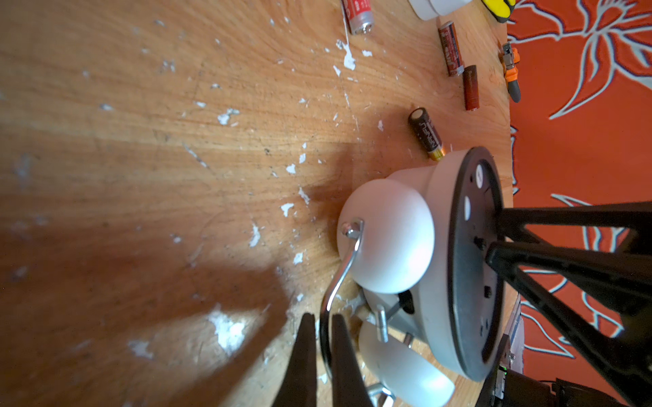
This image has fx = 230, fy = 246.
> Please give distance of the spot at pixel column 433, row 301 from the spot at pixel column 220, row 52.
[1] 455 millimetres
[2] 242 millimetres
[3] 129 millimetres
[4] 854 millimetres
[3]
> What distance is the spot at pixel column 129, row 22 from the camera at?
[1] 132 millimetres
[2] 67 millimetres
[2]
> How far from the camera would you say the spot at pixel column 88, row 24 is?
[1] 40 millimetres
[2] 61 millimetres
[2]
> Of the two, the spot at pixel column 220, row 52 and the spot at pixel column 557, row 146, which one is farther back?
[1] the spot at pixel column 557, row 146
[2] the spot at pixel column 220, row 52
[1]
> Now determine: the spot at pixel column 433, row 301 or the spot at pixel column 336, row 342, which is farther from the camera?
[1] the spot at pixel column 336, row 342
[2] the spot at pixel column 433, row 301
[2]
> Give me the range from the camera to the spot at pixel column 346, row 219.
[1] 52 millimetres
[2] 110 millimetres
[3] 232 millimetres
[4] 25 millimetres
[2]
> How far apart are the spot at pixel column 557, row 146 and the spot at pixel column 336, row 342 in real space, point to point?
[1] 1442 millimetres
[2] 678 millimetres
[2]
